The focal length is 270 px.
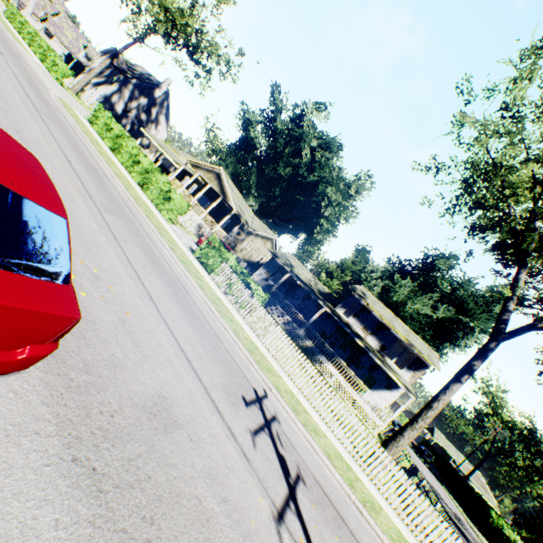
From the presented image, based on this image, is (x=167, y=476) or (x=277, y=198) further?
(x=277, y=198)

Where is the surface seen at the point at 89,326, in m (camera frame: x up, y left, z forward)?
(-0.91, 3.03, 4.53)

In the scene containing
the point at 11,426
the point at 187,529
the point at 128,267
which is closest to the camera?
the point at 11,426

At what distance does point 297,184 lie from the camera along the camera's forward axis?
6300cm

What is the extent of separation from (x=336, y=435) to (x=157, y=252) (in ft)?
35.1

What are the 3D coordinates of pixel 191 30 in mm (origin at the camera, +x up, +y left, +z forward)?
(29762, 9921, 33594)

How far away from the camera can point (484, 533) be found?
102ft

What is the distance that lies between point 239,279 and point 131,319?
9.31m

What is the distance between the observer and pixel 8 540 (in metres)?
2.06

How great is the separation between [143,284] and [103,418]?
4.58 metres

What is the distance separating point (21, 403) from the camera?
284 cm

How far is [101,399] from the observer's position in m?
3.65

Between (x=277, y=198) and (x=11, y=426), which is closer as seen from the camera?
(x=11, y=426)

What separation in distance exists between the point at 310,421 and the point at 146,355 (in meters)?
7.52

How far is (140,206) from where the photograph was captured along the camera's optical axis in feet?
47.6

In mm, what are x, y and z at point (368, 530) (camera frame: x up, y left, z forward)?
(-7030, -2635, 7363)

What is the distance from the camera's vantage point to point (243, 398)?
7.25m

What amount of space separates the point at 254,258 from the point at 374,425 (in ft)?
79.8

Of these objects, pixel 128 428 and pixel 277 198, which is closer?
pixel 128 428

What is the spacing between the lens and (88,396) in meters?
3.52

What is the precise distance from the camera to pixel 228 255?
1586 cm

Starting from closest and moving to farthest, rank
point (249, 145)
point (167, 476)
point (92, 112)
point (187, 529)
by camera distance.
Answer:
point (187, 529) → point (167, 476) → point (92, 112) → point (249, 145)

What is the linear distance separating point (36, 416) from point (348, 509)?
8038mm
